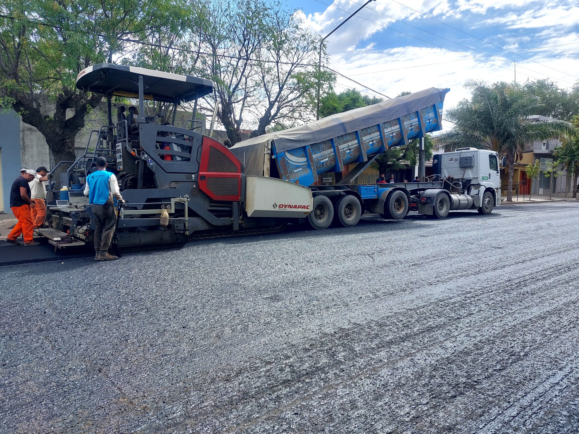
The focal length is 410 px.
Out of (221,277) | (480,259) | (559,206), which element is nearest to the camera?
(221,277)

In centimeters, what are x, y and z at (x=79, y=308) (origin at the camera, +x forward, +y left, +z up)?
(431, 222, -97)

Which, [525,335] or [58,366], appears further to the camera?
[525,335]

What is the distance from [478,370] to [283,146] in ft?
25.9

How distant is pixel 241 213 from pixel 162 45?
26.5 feet

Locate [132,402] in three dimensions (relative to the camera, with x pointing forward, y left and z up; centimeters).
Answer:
(259, 100, -118)

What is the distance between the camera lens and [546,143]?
36.6 metres

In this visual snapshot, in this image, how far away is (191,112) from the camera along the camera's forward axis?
1420 cm

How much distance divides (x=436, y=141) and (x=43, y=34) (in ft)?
76.8

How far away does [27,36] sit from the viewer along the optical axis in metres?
11.0

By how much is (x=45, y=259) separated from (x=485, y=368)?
22.2 feet

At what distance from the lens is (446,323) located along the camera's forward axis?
12.7ft

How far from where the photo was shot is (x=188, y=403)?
8.42ft

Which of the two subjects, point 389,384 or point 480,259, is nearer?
point 389,384

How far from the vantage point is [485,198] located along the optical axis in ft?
51.2

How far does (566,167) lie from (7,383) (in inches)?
1449

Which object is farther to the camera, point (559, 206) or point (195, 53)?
point (559, 206)

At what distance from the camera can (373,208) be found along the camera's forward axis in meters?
12.5

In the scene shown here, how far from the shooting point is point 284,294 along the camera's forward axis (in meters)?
4.76

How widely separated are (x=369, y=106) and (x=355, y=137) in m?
1.45

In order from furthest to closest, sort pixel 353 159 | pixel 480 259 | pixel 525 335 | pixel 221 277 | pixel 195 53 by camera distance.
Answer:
1. pixel 195 53
2. pixel 353 159
3. pixel 480 259
4. pixel 221 277
5. pixel 525 335

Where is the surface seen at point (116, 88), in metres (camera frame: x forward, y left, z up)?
(8.55, 3.62, 2.71)

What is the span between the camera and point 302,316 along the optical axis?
160 inches
